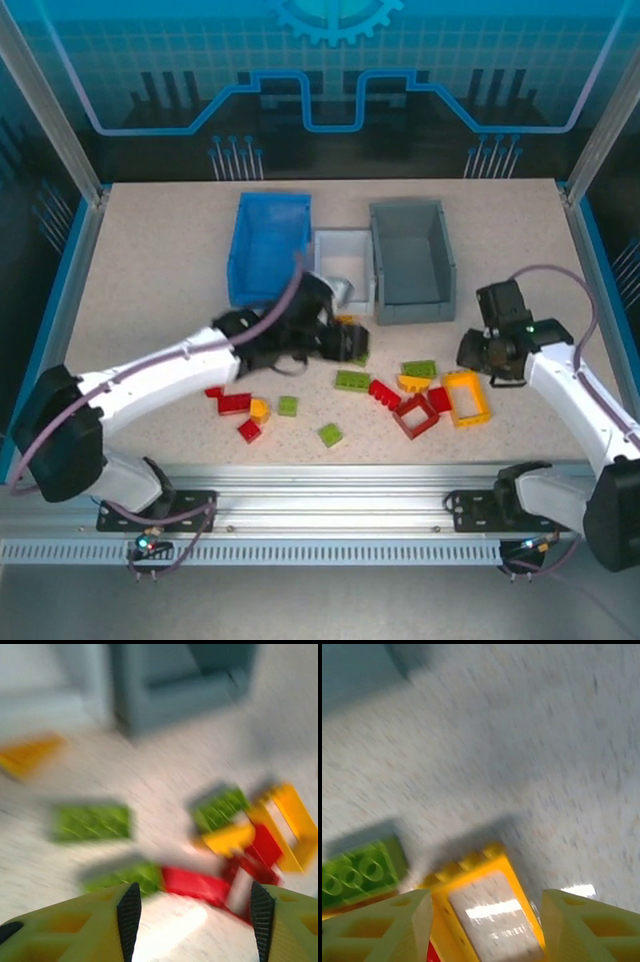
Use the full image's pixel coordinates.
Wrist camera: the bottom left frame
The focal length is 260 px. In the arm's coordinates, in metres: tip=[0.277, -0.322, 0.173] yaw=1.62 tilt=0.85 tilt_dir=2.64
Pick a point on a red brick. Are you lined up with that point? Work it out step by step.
Red brick: pixel (195, 884)
Where the gripper would land if lowered straight down: (102, 875)
Gap right in the picture: about 0.079 m
Gap up in the picture: about -0.008 m
Picture right, in the arm's axes = (cos(yaw), sin(yaw)) = (cos(1.62), sin(1.62)) = (-0.049, 0.999)
Picture up, in the arm's axes = (-sin(yaw), cos(yaw)) = (-0.999, -0.049)
Move = gap right * picture right + gap up * picture up = 0.079 * (-0.049, 0.999) + (-0.008) * (-0.999, -0.049) = (0.004, 0.079) m
Goal = tip + move = (0.277, -0.322) + (0.004, 0.079) = (0.281, -0.243) m
Distance to move = sqrt(0.004^2 + 0.079^2) = 0.079 m
Lined up (within 0.02 m)? 0.079 >= 0.02, so no
